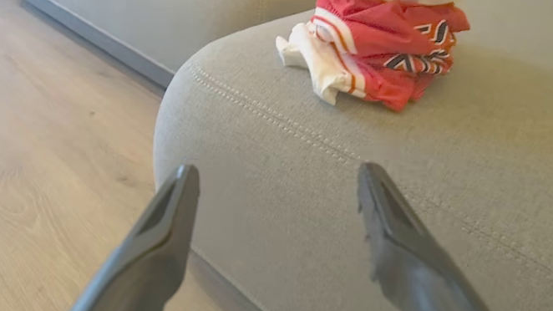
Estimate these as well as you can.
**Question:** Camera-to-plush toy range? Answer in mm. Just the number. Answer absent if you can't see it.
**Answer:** absent

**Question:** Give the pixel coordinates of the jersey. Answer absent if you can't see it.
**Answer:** (381,48)

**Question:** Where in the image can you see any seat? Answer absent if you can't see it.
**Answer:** (509,173)

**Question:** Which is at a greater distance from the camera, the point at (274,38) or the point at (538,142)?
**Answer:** point at (274,38)

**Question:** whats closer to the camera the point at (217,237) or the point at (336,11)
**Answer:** point at (336,11)

